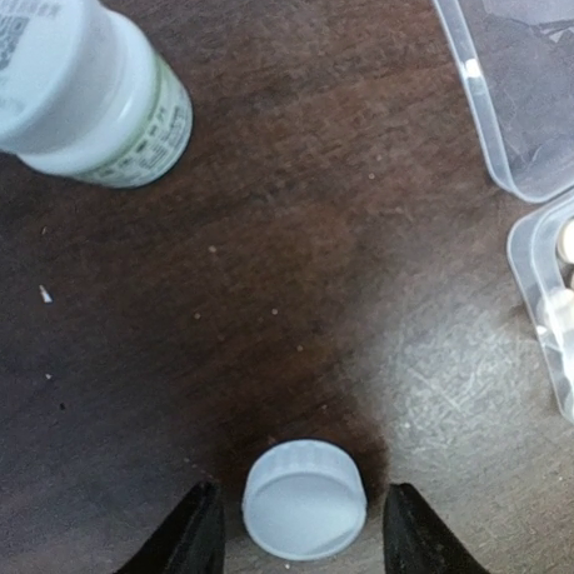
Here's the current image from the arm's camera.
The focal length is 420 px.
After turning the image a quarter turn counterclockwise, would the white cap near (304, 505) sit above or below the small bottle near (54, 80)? above
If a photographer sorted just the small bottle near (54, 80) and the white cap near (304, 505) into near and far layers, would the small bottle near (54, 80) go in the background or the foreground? the foreground
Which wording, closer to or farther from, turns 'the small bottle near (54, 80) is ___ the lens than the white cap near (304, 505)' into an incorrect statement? farther from
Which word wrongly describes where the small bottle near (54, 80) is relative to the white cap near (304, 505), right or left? right
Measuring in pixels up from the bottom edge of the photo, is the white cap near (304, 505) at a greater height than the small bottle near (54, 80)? no
